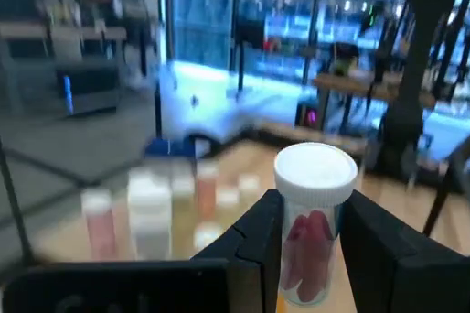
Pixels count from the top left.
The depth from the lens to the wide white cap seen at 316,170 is 9.2 cm.
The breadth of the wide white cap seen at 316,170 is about 2.5 cm.
